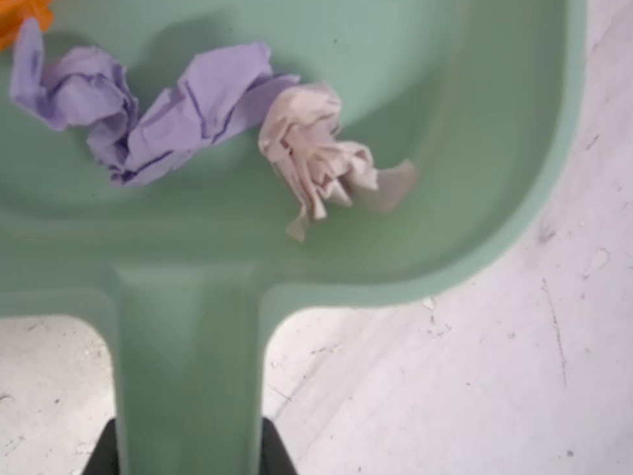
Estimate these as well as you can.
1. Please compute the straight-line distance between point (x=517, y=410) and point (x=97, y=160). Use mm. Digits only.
167
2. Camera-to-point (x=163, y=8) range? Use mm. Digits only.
89
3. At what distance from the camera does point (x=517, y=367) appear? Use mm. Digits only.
179
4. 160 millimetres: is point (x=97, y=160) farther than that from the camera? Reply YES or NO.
NO
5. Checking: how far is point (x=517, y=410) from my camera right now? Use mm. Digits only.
186
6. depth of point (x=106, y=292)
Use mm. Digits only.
67
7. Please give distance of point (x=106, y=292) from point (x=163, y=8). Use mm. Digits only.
61
